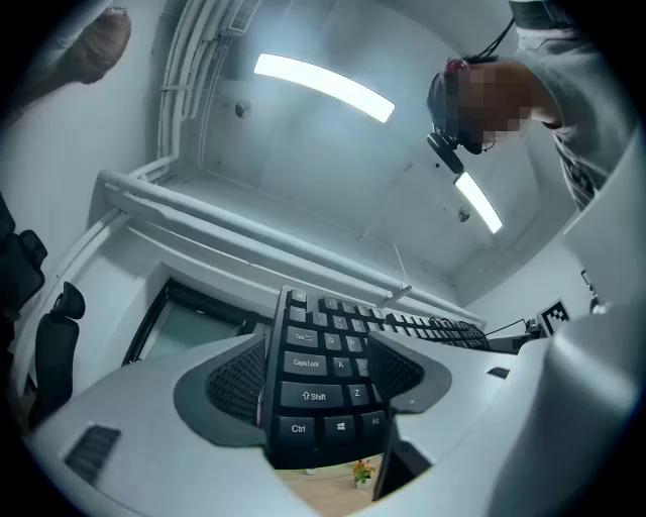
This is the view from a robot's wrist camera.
Question: depth of the spot at column 450, row 271
A rough figure will do.
Answer: Close to 9 feet.

Question: Guess how far the spot at column 387, row 198 is from the lens. A rough figure will do.
Answer: I'd estimate 6 feet.

Question: depth from camera for the spot at column 346, row 207
A rough figure will do.
Answer: Looks like 7 feet.

Question: The spot at column 430, row 242 is it farther from camera than the spot at column 220, row 159?
Answer: Yes

